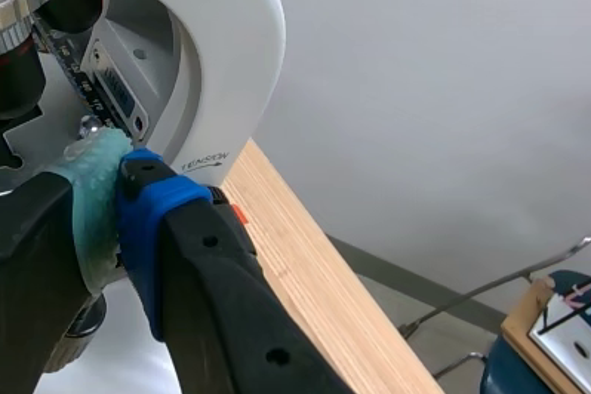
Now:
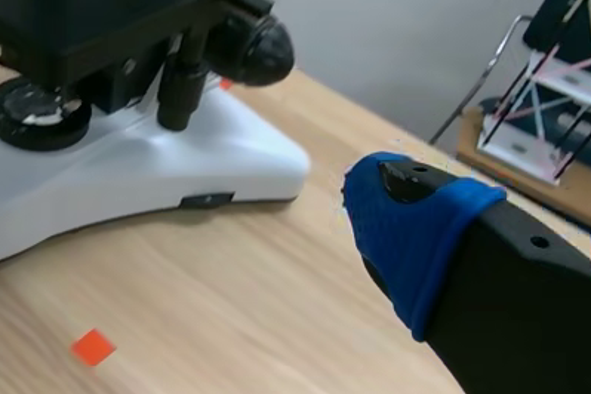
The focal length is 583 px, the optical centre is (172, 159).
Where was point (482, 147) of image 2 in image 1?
[537, 334]
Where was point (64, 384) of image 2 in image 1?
out of view
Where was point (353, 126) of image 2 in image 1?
[357, 339]
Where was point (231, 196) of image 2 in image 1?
out of view
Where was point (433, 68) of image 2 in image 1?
[516, 210]
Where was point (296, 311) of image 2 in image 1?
out of view
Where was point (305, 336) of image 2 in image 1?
out of view
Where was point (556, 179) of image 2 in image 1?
out of view
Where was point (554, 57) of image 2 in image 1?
out of view
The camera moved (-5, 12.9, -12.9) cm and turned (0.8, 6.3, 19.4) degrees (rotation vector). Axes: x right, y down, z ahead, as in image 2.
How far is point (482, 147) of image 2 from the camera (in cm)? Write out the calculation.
Same point in image 1: (537, 334)
Lens distortion: too large to triangulate
Depth ≈ 113.2 cm
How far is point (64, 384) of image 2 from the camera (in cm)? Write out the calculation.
Same point in image 1: out of view, so can't triangulate
Depth ≈ 32.7 cm
